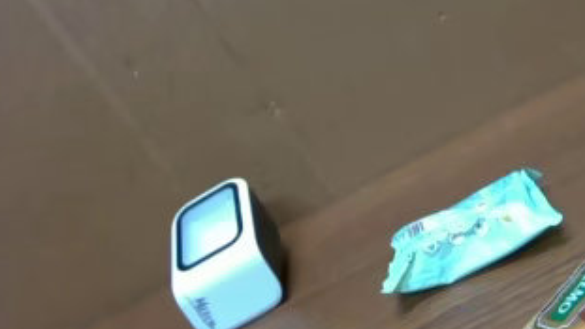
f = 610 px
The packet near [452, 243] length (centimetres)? close to 12.5 cm
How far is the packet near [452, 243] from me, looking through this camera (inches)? I'd say 17.2 in.
